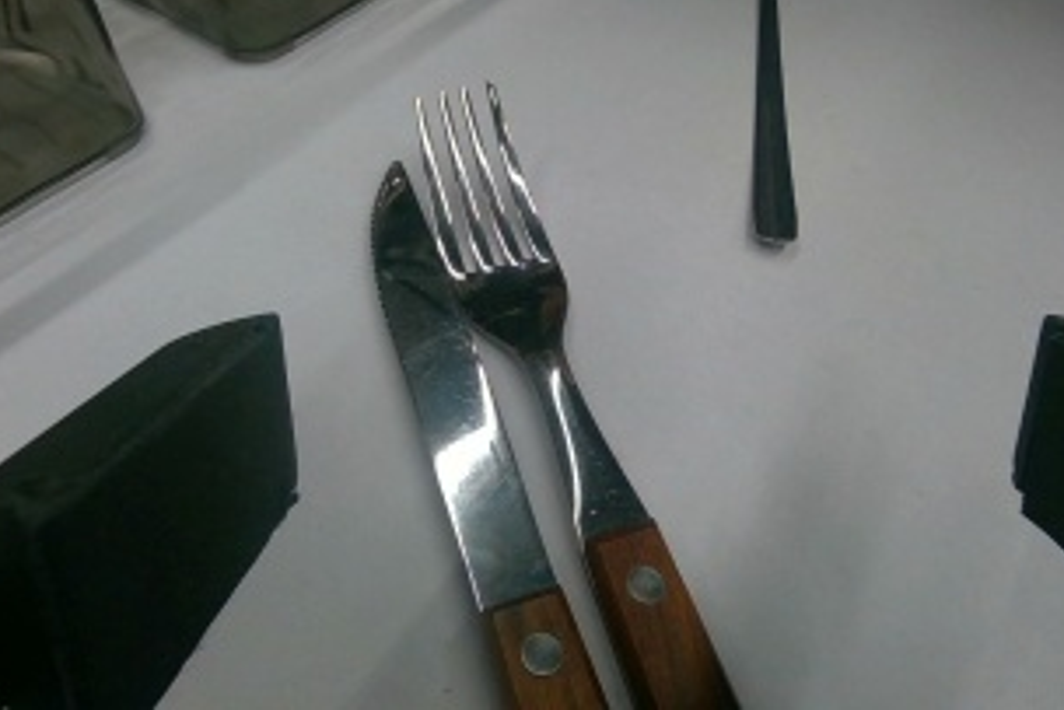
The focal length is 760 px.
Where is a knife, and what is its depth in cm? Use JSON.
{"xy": [551, 680], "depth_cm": 10.9}
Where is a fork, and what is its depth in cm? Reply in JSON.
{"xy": [495, 246], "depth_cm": 17.1}
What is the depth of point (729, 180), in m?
0.195
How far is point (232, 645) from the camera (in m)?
0.118
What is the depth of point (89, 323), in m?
0.153
